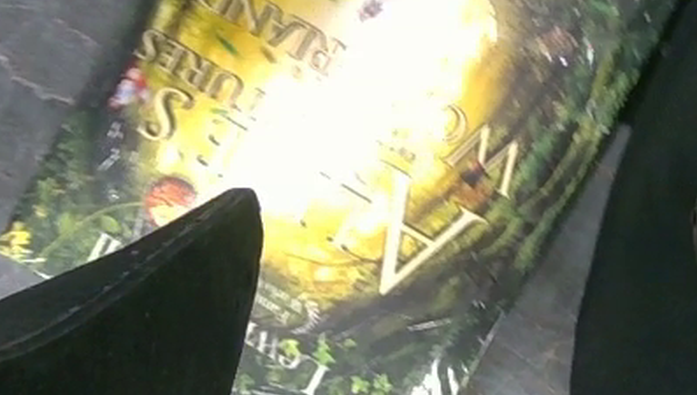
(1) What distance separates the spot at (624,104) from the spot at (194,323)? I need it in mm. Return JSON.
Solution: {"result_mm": 150}
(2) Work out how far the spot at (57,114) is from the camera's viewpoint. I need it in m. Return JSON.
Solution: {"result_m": 0.272}
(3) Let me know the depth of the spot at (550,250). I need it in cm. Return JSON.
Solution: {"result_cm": 23.9}
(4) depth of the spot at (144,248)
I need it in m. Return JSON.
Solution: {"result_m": 0.116}
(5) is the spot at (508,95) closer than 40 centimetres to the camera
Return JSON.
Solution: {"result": true}
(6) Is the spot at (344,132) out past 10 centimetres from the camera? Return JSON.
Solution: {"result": true}
